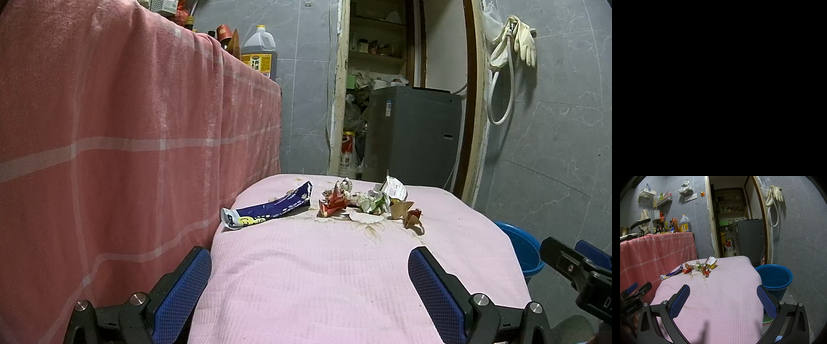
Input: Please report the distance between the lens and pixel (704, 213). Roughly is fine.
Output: 798 mm
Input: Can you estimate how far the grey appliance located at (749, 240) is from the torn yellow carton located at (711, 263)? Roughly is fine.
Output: 1056 mm
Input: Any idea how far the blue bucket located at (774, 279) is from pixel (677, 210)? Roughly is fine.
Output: 1330 mm
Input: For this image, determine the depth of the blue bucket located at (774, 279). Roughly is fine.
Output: 504 mm
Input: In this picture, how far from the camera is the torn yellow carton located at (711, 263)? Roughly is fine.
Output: 391 mm
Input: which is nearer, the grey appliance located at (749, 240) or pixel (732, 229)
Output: The grey appliance located at (749, 240)
